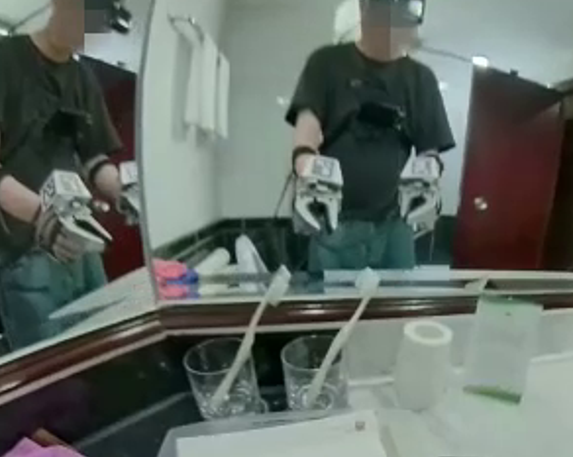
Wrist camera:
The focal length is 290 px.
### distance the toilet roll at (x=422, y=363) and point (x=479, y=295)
13.9 centimeters

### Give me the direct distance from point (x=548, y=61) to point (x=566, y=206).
111.2 centimeters

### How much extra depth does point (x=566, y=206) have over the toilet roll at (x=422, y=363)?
135.5 centimeters

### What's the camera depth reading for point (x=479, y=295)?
34.3 centimeters

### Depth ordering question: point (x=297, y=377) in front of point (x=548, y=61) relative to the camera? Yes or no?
yes

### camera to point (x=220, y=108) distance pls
143.3 centimeters

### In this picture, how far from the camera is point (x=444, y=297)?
35.6 centimeters

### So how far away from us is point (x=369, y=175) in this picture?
94.8 centimeters

